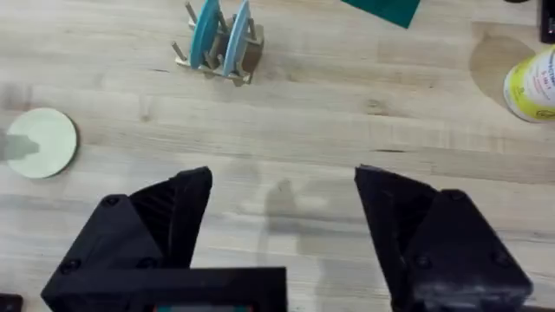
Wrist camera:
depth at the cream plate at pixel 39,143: 520 millimeters
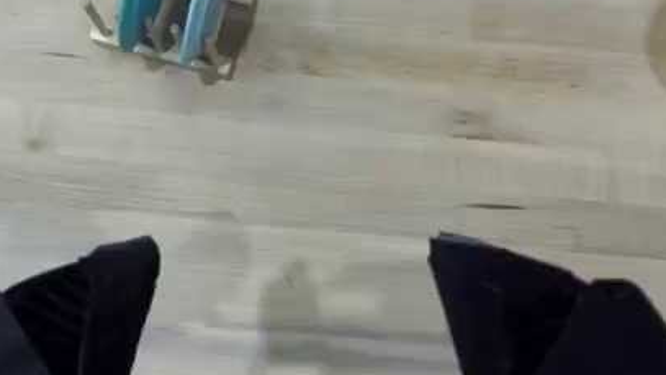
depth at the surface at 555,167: 533 millimeters
